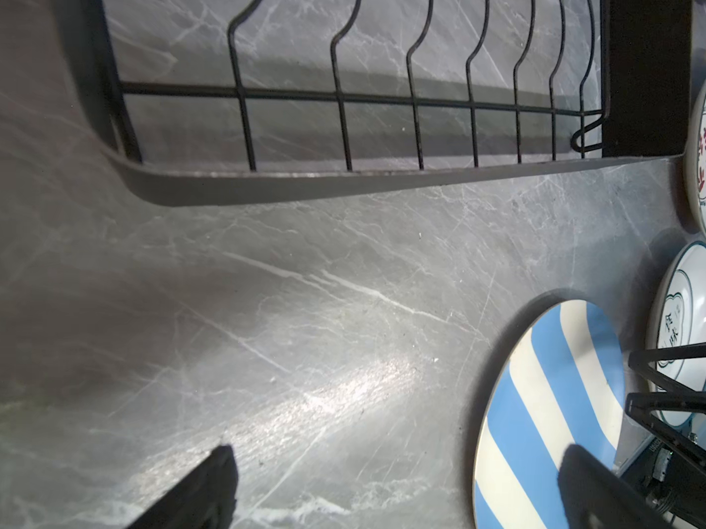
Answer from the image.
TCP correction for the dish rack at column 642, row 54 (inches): 6 right, 4 up
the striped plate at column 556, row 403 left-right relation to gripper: right
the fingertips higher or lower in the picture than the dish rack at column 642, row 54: lower
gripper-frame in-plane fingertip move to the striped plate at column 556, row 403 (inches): 5 right, 5 down
